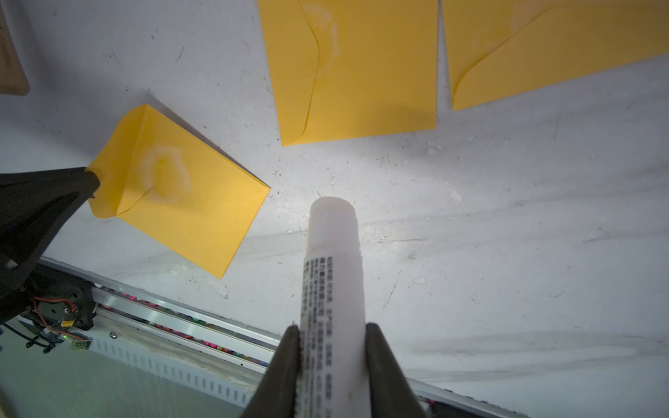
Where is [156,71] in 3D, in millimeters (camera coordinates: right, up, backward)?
(-132, 94, -179)

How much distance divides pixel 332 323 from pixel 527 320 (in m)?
0.21

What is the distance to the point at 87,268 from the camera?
267 mm

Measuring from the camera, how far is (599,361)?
0.642 ft

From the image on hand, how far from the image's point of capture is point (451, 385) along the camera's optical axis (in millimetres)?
232

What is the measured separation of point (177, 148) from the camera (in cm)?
19.7

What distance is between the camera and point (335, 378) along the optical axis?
0.07 metres

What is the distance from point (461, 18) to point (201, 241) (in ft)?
0.84

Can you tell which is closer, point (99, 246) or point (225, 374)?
point (99, 246)

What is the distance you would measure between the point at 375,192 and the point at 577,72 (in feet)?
0.44

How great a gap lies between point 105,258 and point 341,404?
318 millimetres

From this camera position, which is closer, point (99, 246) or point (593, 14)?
point (593, 14)

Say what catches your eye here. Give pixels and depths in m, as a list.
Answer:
- yellow envelope [192, 217]: 0.217 m
- glue stick [333, 253]: 0.090 m

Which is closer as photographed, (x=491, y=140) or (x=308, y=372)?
(x=308, y=372)

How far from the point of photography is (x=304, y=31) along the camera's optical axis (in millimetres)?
153

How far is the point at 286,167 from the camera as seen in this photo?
0.19 m

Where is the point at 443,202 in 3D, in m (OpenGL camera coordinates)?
(0.084, 0.001, -0.174)

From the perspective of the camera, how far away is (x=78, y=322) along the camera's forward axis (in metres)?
0.29
